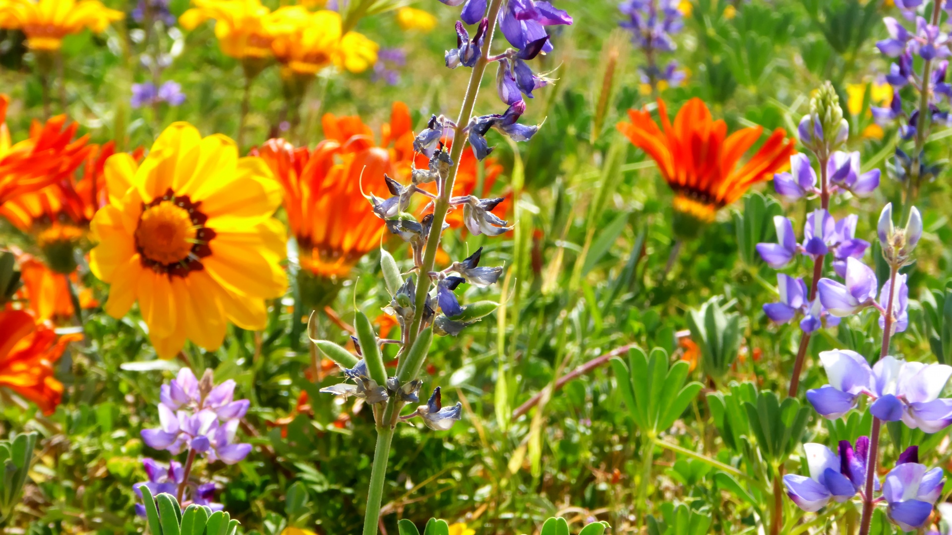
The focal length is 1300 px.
How much distance separates the camera from the point at (314,203)? A rough figure will do.

0.50 m

Depth comparison between the orange blurred flower at pixel (705,157) and the orange daisy flower at pixel (338,188): which is farther?

The orange blurred flower

is the golden yellow flower head at pixel (190,239) more distant from the lens than the green stem at pixel (379,469)

Yes

The tall hairy stem at pixel (813,283) — depth? A rough figure will do.

0.44 m

For this image, determine the depth of the point at (207,185). A rough figure will do.

0.48 m

